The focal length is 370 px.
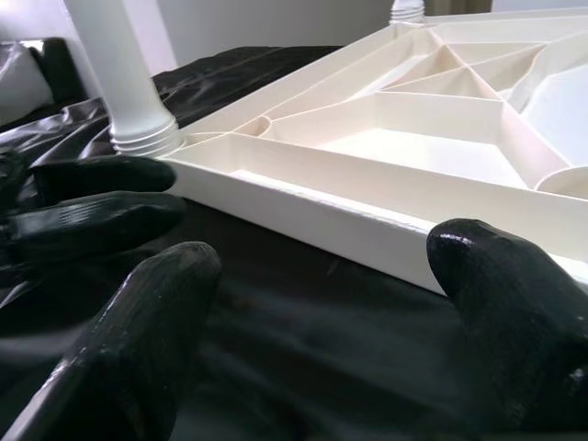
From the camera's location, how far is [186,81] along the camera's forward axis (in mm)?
634

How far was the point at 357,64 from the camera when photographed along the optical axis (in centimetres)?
38.9

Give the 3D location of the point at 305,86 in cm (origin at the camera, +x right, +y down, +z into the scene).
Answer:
(1.2, -13.0, 37.2)

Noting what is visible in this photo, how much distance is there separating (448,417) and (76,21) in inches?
11.27

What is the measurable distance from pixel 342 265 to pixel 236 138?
4.66 inches

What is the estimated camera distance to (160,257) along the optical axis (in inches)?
3.23

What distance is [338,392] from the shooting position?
137 millimetres

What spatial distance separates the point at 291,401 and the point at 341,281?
0.062m

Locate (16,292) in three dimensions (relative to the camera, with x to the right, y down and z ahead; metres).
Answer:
(-0.157, 0.043, 0.210)

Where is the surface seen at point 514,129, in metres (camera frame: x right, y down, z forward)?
(0.134, -0.053, 0.224)

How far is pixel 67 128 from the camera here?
50.6 cm

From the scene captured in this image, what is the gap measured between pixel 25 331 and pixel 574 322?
0.228m

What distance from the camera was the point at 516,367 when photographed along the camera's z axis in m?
0.065

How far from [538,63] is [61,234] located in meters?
0.371

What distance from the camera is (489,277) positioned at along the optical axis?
7.4 cm

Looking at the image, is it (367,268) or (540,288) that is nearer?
(540,288)

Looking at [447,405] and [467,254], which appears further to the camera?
[447,405]

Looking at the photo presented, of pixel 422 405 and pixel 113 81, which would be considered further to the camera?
pixel 113 81

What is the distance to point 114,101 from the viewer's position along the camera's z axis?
0.254 meters

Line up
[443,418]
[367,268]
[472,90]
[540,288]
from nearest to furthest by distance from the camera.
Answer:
[540,288]
[443,418]
[367,268]
[472,90]

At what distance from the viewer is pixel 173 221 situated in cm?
17.2

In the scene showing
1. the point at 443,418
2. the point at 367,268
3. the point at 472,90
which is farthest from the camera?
the point at 472,90

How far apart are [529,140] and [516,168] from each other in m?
0.021
